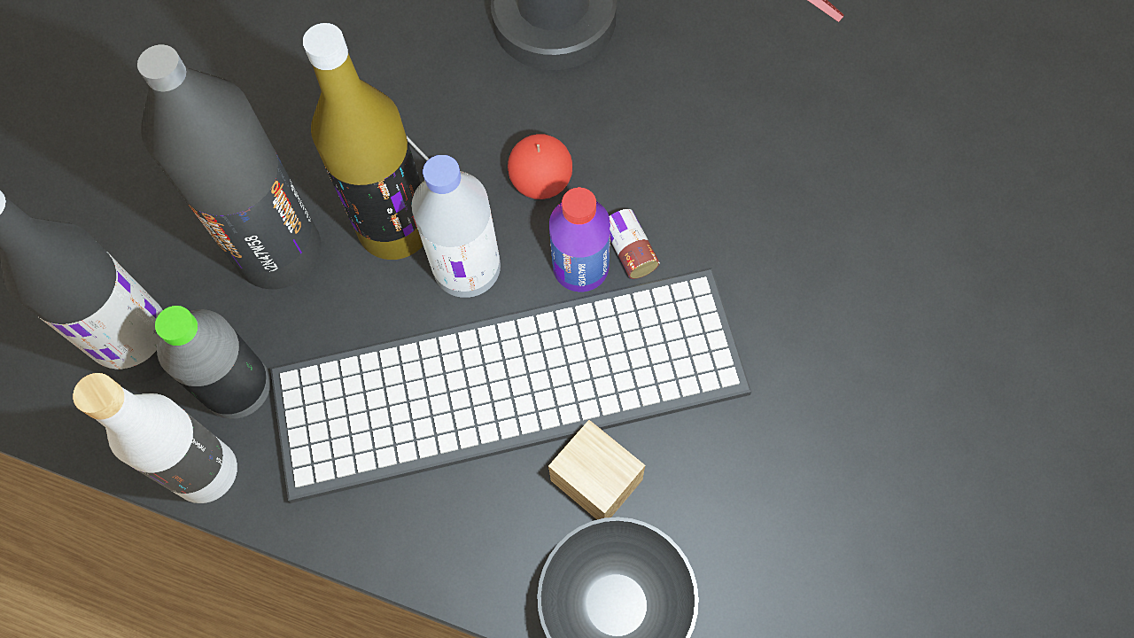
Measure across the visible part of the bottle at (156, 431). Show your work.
Physical size ≈ 5.8 cm
Edges: (134, 467), (174, 402)
Size in pixels = sqrt((174 - 134)^2 + (467 - 402)^2) = 76 px
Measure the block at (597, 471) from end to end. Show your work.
Physical size ≈ 6.9 cm
Edges: (566, 446), (627, 497)
Size in pixels = sqrt((627 - 566)^2 + (497 - 446)^2) = 80 px
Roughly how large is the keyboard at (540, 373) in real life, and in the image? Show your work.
Physical size ≈ 43.3 cm
Edges: (279, 435), (731, 329)
Size in pixels = sqrt((731 - 279)^2 + (435 - 329)^2) = 464 px
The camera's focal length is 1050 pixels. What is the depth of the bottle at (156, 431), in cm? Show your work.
Distance = focal length * physical size / size in pixels = 1050 * 5.8 / 76 = 80.1 cm
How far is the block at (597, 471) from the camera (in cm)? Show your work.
Distance = focal length * physical size / size in pixels = 1050 * 6.9 / 80 = 90.6 cm
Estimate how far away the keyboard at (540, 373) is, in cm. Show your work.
Distance = focal length * physical size / size in pixels = 1050 * 43.3 / 464 = 98.0 cm
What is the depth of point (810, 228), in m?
1.05
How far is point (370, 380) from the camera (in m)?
0.98
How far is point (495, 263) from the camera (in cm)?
100.7
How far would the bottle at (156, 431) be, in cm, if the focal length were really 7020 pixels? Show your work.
Distance = focal length * physical size / size in pixels = 7020 * 5.8 / 76 = 535.7 cm
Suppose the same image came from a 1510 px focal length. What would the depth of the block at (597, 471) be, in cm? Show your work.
Distance = focal length * physical size / size in pixels = 1510 * 6.9 / 80 = 130.2 cm
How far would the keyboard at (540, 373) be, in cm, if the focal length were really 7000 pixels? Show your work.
Distance = focal length * physical size / size in pixels = 7000 * 43.3 / 464 = 653.2 cm
